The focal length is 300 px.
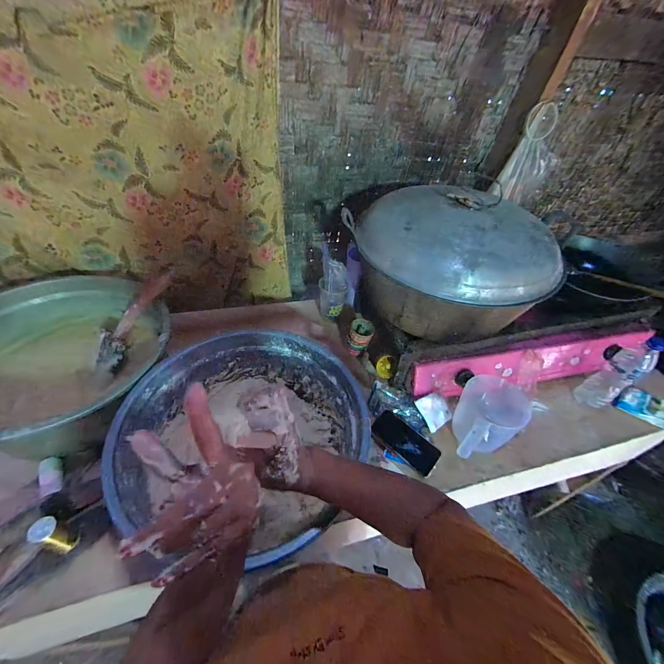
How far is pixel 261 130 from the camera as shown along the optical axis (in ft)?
2.419

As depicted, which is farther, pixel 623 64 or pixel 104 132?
pixel 623 64

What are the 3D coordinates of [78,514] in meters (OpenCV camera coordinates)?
(-0.436, 0.314, 0.513)

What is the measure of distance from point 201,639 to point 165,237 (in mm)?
818

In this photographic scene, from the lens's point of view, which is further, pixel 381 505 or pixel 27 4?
pixel 27 4

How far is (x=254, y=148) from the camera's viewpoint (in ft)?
2.481

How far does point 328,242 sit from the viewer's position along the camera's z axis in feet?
3.583

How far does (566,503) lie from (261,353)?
60.23 inches

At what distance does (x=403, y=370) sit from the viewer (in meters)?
0.725

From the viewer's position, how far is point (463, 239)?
0.568m

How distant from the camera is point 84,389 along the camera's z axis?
61.4 centimetres

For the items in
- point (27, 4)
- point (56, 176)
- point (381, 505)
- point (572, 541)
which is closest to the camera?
point (381, 505)

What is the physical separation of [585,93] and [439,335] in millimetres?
981

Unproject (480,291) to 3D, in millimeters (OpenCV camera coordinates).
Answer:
(271, -73, 545)

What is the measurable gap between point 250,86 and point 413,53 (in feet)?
1.370

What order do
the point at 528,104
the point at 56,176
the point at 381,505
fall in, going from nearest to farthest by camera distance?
the point at 381,505
the point at 56,176
the point at 528,104

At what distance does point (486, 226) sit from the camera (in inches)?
23.47

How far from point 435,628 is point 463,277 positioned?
19.16 inches

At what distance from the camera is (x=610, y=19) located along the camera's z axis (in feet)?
2.709

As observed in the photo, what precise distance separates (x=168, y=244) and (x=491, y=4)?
101.0cm

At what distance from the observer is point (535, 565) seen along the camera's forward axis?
1278mm

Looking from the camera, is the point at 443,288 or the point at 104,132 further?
the point at 104,132

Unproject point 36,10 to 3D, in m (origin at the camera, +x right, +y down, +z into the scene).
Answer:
(-0.467, -0.510, 0.472)
